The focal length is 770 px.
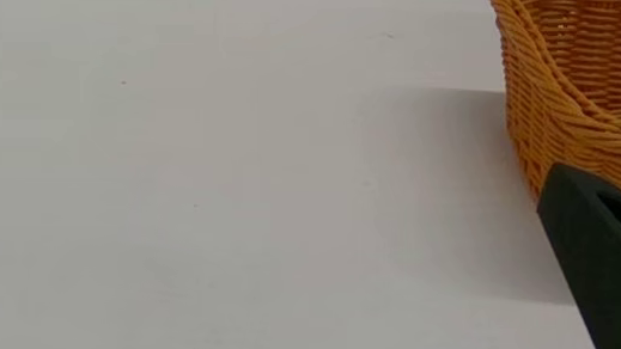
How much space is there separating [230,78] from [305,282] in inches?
7.72

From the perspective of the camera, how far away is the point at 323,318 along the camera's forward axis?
1.215 ft

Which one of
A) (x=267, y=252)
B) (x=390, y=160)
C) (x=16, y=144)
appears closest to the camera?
(x=267, y=252)

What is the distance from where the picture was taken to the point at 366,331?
0.369 meters

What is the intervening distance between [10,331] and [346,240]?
18.0 centimetres

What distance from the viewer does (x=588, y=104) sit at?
397 millimetres

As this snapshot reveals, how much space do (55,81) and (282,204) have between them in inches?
7.22

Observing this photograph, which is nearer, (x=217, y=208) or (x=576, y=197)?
(x=576, y=197)

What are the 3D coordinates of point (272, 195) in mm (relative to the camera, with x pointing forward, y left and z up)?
(439, 23, -12)

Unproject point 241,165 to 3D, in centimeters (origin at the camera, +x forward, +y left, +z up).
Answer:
(45.7, 4.2, 0.5)

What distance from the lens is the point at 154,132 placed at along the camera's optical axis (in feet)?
1.544

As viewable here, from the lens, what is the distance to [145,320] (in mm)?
351

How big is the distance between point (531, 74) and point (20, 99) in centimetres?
30.4

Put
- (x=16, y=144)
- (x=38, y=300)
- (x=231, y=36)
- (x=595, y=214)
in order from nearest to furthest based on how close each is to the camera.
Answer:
(x=595, y=214) < (x=38, y=300) < (x=16, y=144) < (x=231, y=36)

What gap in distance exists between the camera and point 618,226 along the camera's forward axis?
11.0 centimetres

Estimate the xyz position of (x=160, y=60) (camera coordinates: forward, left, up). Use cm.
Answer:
(54.1, 10.7, 8.0)

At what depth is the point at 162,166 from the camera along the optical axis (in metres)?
0.445

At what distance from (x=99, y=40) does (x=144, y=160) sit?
0.147m

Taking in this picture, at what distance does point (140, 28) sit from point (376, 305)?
0.988ft

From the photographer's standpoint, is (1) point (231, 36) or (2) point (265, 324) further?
(1) point (231, 36)

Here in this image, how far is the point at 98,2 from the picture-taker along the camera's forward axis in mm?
594

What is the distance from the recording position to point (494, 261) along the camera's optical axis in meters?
0.426

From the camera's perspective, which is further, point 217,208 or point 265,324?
point 217,208
